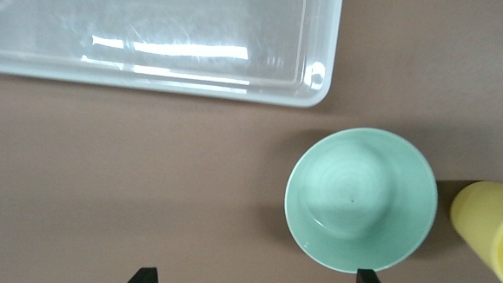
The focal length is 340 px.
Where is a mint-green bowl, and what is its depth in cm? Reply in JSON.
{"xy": [360, 194], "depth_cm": 30.8}
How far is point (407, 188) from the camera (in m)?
0.290
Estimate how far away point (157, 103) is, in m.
0.293
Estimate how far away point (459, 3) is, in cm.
27.6
